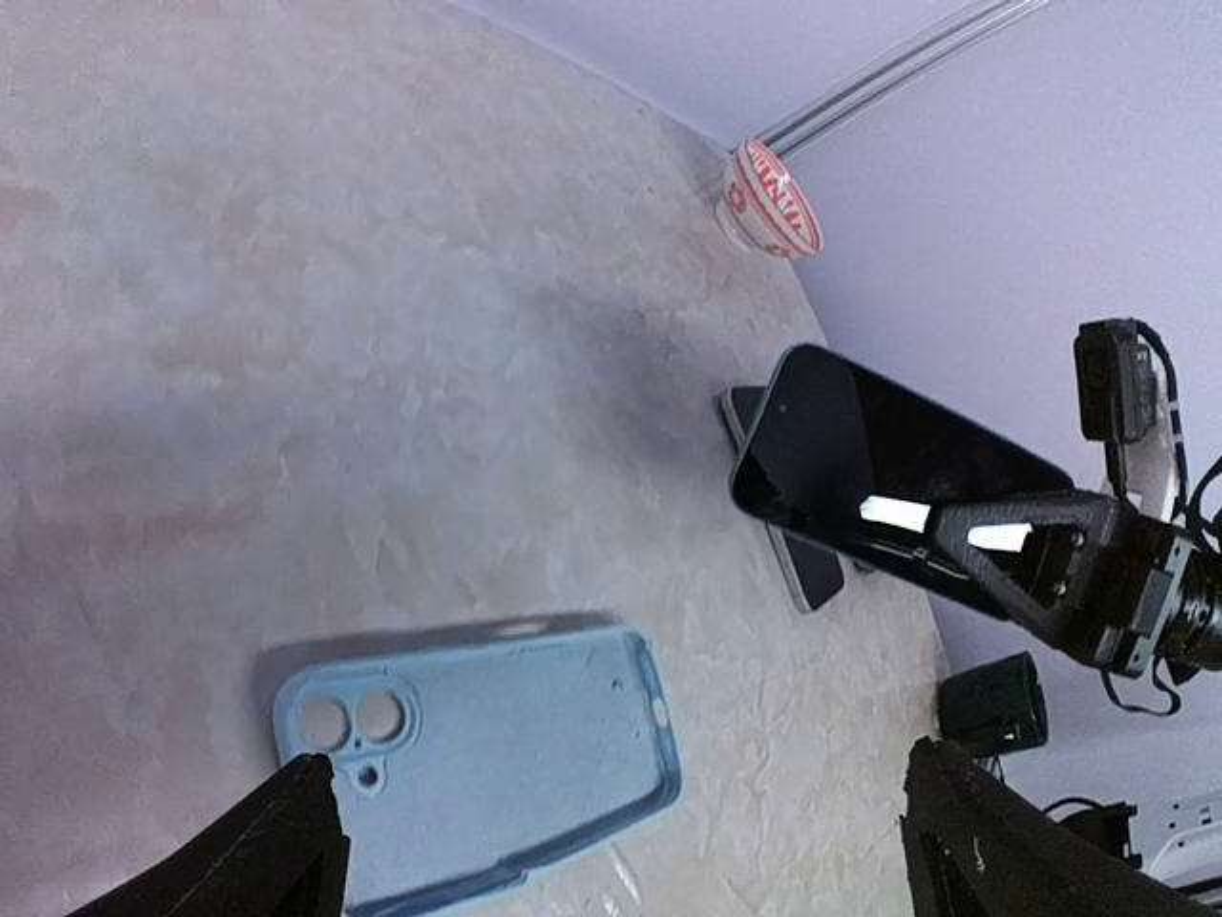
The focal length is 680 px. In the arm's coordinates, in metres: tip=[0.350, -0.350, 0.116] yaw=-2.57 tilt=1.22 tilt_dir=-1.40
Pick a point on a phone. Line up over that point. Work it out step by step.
Phone: at (846, 459)
Spot straight below the gripper: (334, 805)
Error right in the picture: about 0.131 m
Error up in the picture: about 0.124 m
Picture right, in the arm's axes = (cos(yaw), sin(yaw)) = (cos(-2.57), sin(-2.57)) = (-0.841, -0.541)
Picture up, in the arm's axes = (-sin(yaw), cos(yaw)) = (0.541, -0.841)
Move = error right * picture right + error up * picture up = 0.131 * (-0.841, -0.541) + 0.124 * (0.541, -0.841) = (-0.043, -0.175) m
New position = tip + move = (0.350, -0.350) + (-0.043, -0.175) = (0.307, -0.525) m
Length of the move = sqrt((-0.043)^2 + (-0.175)^2) = 0.180 m
Lined up already (within 0.02 m)? 0.180 >= 0.02, so no
